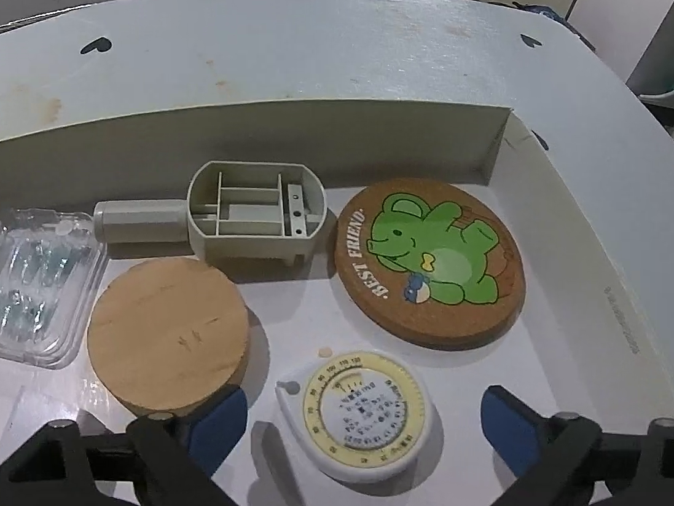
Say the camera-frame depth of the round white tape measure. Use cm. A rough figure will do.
16
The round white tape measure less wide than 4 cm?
no
